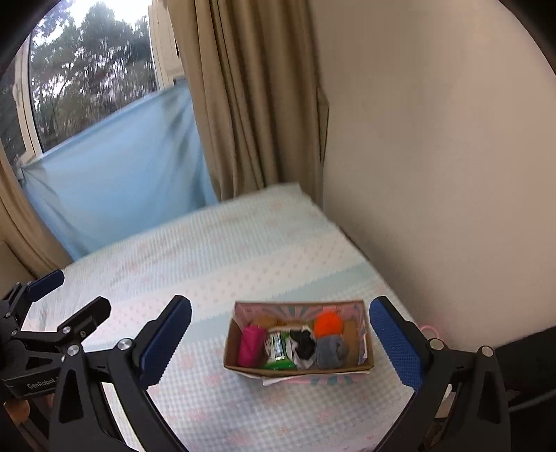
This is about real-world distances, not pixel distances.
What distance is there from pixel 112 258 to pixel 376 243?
48.25 inches

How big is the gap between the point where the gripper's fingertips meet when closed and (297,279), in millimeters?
523

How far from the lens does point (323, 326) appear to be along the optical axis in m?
0.46

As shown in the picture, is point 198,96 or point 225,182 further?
point 225,182

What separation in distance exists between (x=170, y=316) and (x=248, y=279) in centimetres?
58.5

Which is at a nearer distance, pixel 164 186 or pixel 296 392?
pixel 296 392

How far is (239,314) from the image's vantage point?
19.51 inches

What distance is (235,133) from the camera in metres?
0.89

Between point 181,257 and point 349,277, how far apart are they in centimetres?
60.7

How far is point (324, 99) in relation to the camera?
34.08 inches

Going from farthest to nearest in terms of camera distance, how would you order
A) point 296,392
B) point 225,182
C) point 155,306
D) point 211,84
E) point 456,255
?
point 225,182
point 211,84
point 155,306
point 456,255
point 296,392

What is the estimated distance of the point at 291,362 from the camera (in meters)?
0.43

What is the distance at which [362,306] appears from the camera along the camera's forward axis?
44.5cm

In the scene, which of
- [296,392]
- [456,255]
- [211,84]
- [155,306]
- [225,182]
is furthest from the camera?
[225,182]

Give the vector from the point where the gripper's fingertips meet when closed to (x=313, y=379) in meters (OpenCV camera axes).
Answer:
(0.079, 0.283, 0.267)

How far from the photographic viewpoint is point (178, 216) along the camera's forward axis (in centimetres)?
118.7

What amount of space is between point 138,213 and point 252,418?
1.17 m

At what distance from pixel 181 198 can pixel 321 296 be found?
0.96 metres

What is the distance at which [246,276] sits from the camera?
0.67 metres

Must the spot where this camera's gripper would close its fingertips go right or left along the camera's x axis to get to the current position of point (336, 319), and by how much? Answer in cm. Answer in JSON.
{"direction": "right", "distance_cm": 13.8}

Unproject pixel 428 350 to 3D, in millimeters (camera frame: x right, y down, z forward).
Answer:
(63, 47, 63)

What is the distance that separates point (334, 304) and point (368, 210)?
21.38 inches

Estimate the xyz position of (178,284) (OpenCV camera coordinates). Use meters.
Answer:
(-0.344, 0.166, 0.672)

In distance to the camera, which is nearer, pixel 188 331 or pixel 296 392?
pixel 296 392

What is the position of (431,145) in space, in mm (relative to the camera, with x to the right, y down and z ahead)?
(459, -273, 468)

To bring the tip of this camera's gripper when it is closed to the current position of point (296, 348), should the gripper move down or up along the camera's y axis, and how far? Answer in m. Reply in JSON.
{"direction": "down", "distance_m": 0.227}

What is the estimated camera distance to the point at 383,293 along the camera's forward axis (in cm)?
56.6
